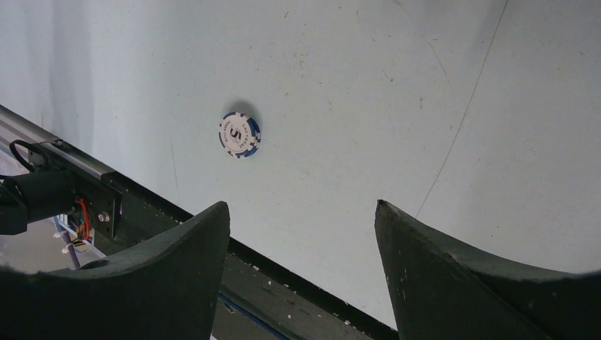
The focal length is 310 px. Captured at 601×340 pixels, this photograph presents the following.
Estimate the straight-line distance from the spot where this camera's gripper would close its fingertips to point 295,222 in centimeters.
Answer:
13.7

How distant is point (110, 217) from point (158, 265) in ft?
1.272

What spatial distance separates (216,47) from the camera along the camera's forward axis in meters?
0.281

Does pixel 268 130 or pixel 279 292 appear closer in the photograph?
pixel 268 130

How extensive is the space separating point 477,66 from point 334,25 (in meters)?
0.104

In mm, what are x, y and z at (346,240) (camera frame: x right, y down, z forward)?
(37, 60, 264)

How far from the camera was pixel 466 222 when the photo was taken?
21.8cm

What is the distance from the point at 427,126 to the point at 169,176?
0.901 ft

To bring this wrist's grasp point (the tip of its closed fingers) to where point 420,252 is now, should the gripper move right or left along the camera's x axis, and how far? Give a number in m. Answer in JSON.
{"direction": "right", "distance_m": 0.036}

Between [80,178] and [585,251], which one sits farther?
[80,178]

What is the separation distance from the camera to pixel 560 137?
184 millimetres

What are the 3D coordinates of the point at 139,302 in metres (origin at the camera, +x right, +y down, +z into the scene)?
(-0.036, 0.029, 0.066)

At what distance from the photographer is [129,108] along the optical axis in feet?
1.153

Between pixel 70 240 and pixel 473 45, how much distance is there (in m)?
0.575

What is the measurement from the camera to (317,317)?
0.291 meters

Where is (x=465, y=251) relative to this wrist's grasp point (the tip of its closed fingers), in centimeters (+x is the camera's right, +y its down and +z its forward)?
(4.5, 0.5, -6.7)

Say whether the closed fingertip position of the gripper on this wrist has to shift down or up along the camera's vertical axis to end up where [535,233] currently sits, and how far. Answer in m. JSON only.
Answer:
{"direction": "down", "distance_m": 0.024}

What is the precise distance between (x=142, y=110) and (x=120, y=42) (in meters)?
0.077

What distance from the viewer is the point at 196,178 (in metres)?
0.327

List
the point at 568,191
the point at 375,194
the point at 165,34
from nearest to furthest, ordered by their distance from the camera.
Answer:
the point at 568,191
the point at 375,194
the point at 165,34

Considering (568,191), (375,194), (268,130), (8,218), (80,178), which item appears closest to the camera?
(568,191)

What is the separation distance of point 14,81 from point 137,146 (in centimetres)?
27.2

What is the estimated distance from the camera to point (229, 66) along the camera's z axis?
0.279 meters

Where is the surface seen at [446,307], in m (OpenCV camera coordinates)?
(0.036, 0.034, 0.075)

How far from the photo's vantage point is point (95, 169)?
402 mm

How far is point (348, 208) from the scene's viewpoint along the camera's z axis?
0.257 m

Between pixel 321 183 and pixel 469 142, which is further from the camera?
pixel 321 183
